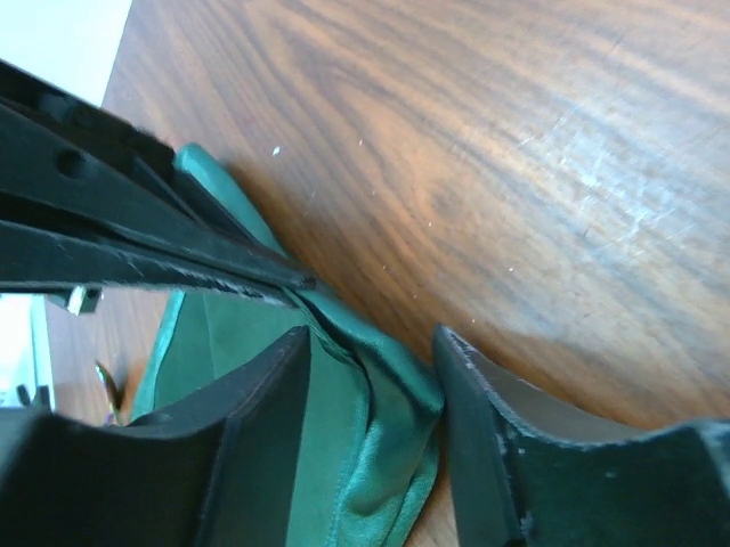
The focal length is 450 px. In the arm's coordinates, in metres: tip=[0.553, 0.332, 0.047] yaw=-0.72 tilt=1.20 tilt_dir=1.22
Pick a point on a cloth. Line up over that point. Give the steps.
Cloth: at (368, 452)
Going straight down, the gripper lands at: (370, 334)
Gap right in the image ≈ -0.005 m
Gap up in the image ≈ -0.039 m
Image right, in the arm's axes = (cos(yaw), sin(yaw)) = (cos(-0.72), sin(-0.72)) = (0.752, -0.659)
Image up, in the arm's axes = (-sin(yaw), cos(yaw)) = (0.659, 0.752)
Move = gap right * image right + gap up * image up = -0.005 * (0.752, -0.659) + (-0.039) * (0.659, 0.752) = (-0.029, -0.026) m
Target = tip + move = (0.553, 0.332) + (-0.029, -0.026) = (0.524, 0.306) m
Length of the move = sqrt((-0.029)^2 + (-0.026)^2) = 0.039 m
Already lined up (within 0.02 m)? 0.039 >= 0.02, so no
